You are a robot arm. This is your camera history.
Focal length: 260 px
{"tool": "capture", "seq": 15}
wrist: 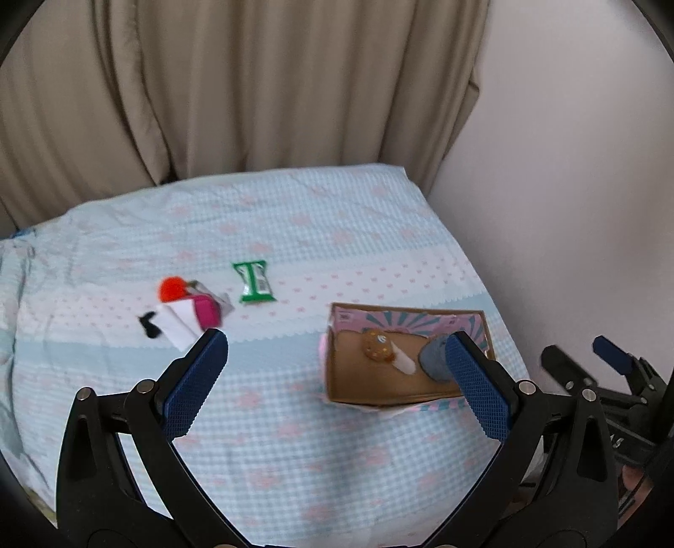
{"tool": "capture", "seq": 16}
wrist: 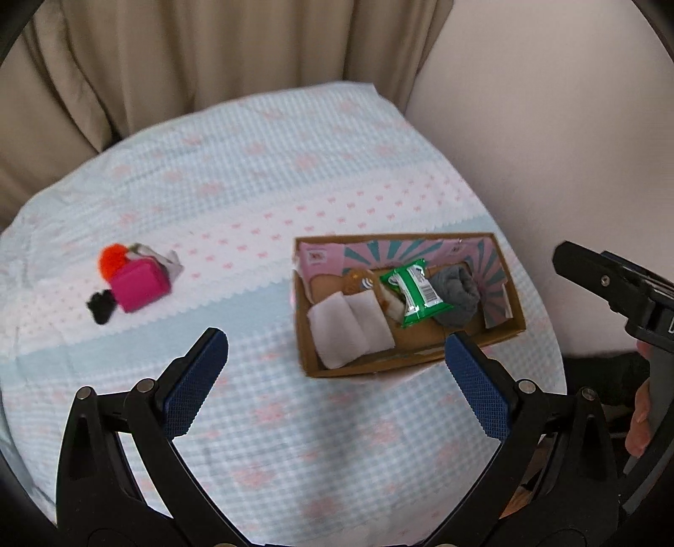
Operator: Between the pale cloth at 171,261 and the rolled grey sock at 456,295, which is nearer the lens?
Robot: the rolled grey sock
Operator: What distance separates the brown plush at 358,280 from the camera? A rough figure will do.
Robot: 389 millimetres
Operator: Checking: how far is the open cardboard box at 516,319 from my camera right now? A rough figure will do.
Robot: 319 millimetres
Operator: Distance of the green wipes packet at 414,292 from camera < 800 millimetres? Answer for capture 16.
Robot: yes
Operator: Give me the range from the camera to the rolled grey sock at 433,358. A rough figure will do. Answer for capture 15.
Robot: 469 millimetres
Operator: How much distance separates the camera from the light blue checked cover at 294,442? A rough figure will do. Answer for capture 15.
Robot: 397 millimetres
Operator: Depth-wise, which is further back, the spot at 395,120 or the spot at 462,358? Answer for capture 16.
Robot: the spot at 395,120
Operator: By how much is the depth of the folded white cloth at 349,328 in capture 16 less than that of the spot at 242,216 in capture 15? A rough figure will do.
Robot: 353 millimetres
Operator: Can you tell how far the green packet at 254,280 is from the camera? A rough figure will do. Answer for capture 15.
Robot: 584 millimetres
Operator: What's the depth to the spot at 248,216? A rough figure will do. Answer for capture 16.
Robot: 495 millimetres
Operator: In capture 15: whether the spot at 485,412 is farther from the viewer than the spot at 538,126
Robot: no
